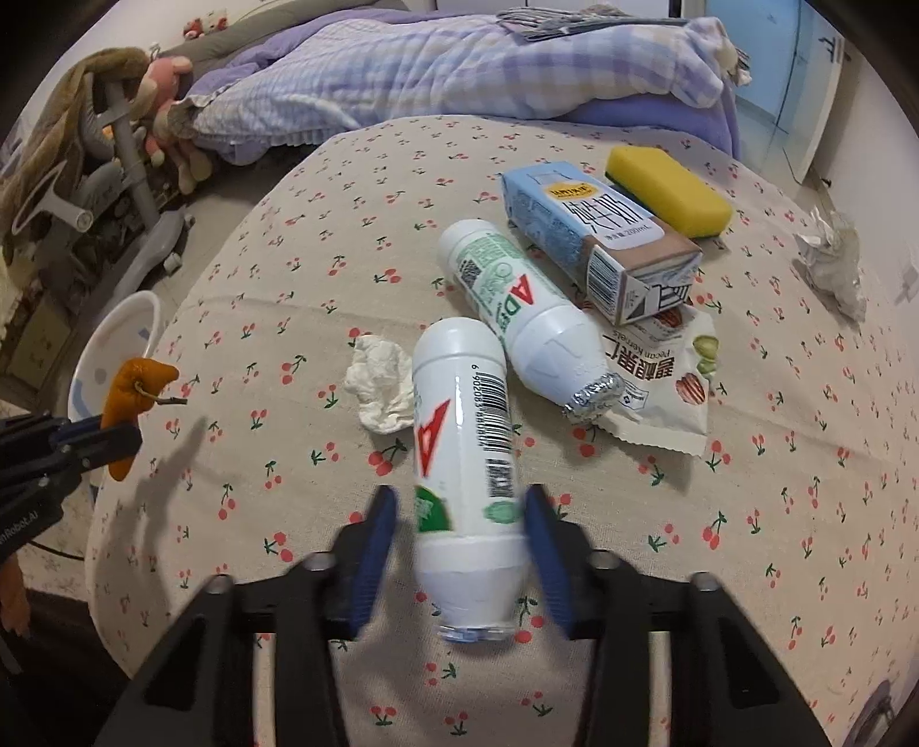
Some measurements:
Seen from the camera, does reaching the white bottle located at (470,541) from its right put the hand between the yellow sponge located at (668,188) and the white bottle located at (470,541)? Yes
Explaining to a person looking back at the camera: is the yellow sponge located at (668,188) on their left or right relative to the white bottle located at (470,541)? Left
